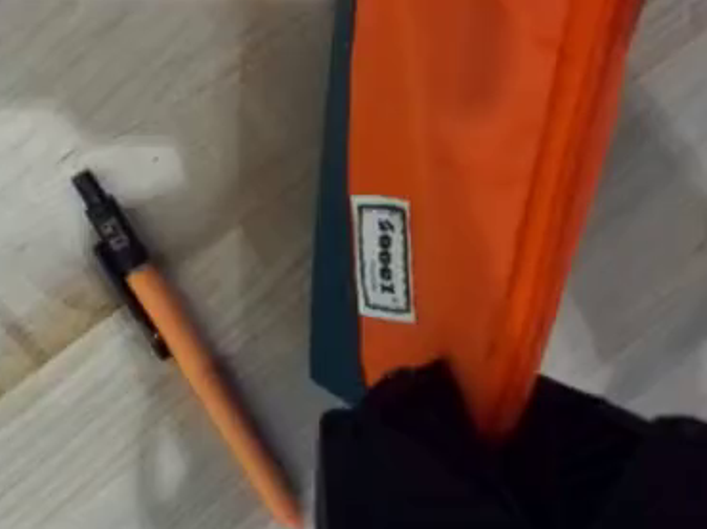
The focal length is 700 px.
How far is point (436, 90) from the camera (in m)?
0.17
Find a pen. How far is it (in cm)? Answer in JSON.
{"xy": [148, 295], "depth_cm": 22.2}
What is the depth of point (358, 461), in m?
0.15
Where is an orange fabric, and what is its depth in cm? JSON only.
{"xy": [488, 56], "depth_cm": 16.7}
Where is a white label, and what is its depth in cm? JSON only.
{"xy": [381, 268], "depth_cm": 21.0}
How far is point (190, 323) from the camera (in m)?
0.24
